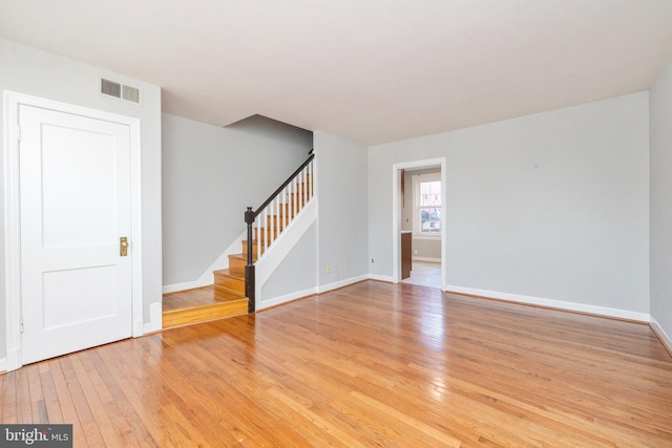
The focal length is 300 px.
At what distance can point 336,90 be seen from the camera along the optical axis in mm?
3305

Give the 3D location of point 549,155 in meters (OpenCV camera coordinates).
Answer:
(2.83, -0.90, 4.02)

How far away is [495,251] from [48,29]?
534 centimetres

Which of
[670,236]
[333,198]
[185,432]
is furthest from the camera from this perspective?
[333,198]

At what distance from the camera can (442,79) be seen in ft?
9.92

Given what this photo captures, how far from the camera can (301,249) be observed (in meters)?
4.61

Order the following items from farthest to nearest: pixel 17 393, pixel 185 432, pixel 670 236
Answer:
pixel 670 236 > pixel 17 393 > pixel 185 432

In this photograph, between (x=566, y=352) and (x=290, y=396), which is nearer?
(x=290, y=396)

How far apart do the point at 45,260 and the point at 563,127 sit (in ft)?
18.9

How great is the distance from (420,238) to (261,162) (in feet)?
16.6

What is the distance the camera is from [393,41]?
2.37m

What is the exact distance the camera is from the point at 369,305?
13.8ft

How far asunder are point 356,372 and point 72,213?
2810 mm

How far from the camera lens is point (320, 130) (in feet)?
15.9

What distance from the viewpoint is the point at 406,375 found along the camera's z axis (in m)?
2.32

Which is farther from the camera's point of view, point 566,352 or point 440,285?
point 440,285

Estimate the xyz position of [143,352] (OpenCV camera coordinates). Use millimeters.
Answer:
(-1723, 1146, 2711)

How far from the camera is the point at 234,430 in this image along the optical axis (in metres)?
1.72

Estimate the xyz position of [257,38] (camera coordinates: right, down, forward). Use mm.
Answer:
(-600, -1426, 2326)

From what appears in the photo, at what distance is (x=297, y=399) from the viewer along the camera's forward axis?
202 cm

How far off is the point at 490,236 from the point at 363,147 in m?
2.76

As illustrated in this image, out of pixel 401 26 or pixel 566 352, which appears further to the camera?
pixel 566 352

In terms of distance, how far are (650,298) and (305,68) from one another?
4.48 meters
